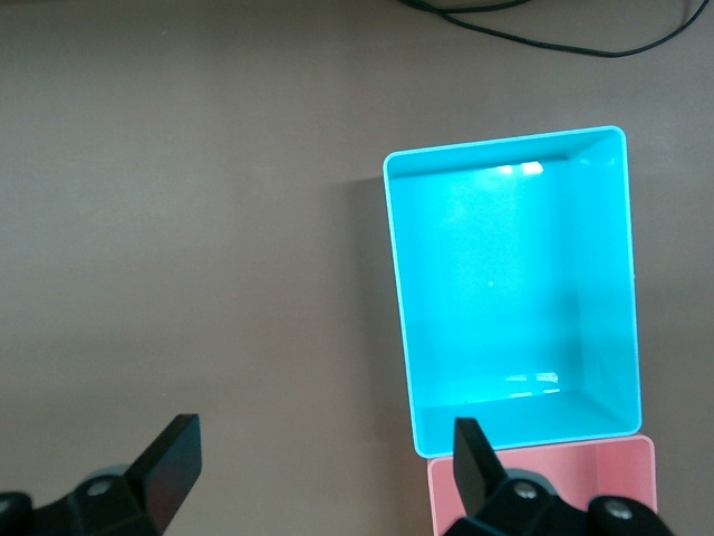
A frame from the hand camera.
Question: How far left or right should I steer the arm to line up with the blue bin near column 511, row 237? Use a full sentence.
Answer: The left/right displacement of the blue bin relative to the tool tip is 19.9 cm right.

Question: To have my jaws aim straight at the blue bin, which way in my camera view: up or down? Use a full sentence.
Answer: To face the blue bin head-on, the arm should shift in its camera frame up.

